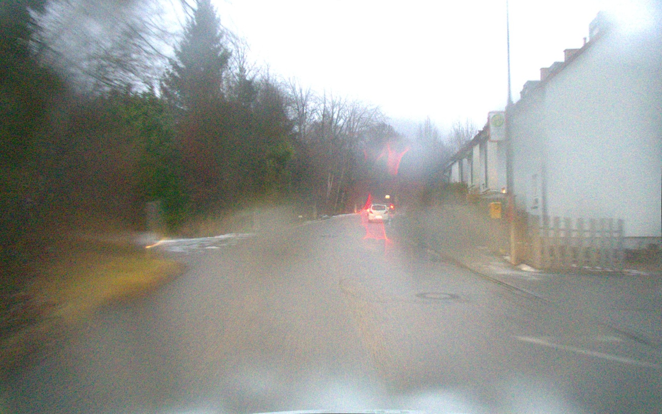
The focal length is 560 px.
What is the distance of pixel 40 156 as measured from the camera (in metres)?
10.1

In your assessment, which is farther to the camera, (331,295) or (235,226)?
(235,226)

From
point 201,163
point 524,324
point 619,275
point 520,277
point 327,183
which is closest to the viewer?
point 524,324

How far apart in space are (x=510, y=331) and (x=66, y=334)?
5.33 meters

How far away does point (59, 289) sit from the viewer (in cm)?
867

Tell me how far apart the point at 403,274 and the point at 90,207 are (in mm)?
7590

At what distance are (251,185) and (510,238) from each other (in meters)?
18.8

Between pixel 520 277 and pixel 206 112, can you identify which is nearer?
pixel 520 277

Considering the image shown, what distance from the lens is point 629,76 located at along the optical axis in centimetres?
1835

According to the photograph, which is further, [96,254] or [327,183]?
[327,183]

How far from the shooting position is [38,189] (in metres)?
9.82

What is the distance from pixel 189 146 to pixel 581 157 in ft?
54.3

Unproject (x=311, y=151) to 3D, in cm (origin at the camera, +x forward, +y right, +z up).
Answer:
(4969, -219, 444)

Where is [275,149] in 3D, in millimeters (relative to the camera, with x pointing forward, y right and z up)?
(34484, -3775, 3181)

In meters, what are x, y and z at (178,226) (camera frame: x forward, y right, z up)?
(26.07, -7.38, -1.04)

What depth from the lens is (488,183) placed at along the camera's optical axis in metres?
31.1

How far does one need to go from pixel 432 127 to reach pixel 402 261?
144 feet

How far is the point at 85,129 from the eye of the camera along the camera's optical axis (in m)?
12.9

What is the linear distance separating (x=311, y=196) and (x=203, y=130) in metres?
32.4

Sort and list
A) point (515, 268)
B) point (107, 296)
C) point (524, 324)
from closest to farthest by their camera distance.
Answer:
point (524, 324)
point (107, 296)
point (515, 268)

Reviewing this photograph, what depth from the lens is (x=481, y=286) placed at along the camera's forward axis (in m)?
10.8

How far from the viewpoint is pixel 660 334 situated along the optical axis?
22.0 ft

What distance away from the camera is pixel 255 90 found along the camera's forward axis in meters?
28.4
